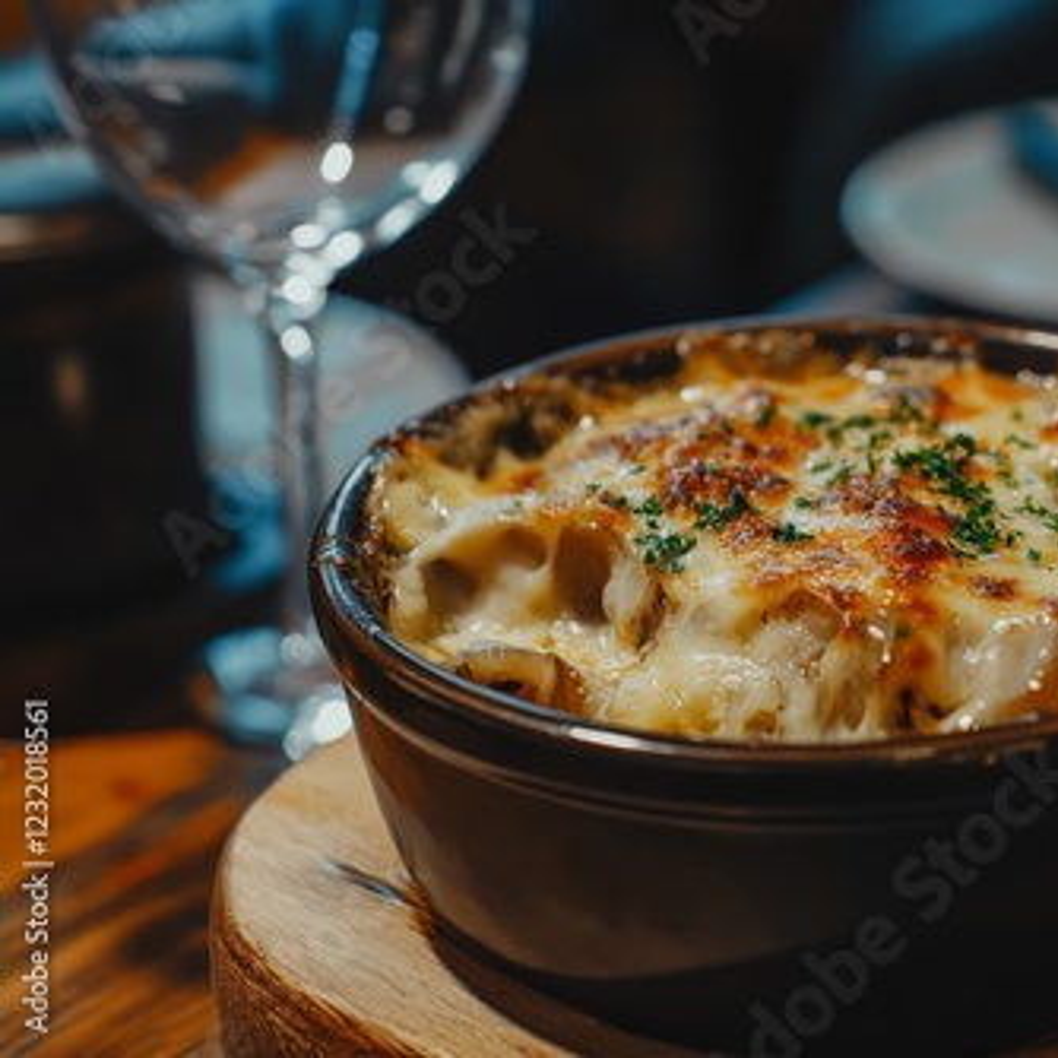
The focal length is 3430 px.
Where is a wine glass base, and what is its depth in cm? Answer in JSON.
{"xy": [270, 692], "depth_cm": 69.3}
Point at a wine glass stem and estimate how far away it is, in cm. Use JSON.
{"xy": [296, 441], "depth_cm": 71.4}
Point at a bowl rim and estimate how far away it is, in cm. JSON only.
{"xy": [869, 752], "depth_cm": 46.8}
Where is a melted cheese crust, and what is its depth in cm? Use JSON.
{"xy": [834, 540], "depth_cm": 52.8}
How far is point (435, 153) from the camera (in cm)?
69.6
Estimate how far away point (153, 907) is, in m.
0.600
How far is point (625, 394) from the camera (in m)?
0.594
